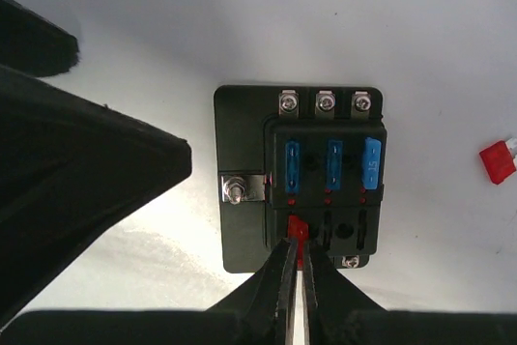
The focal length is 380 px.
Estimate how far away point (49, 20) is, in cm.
14.1
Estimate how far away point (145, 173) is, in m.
0.10
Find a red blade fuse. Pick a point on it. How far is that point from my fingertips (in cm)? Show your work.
Where the fingertips would meet: pixel (291, 247), depth ≈ 14.9 cm
Red blade fuse: pixel (500, 160), depth ≈ 18.0 cm
Ahead = object depth − fingertip depth = 18.0 − 14.9 = 3.1 cm
Right of the fingertips ≈ 9.8 cm
Down from the fingertips ≈ -3.7 cm
Distance = √(ahead² + right² + down²) = √(3.1² + 9.8² + (-3.7)²) = 10.9 cm
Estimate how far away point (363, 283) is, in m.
0.20
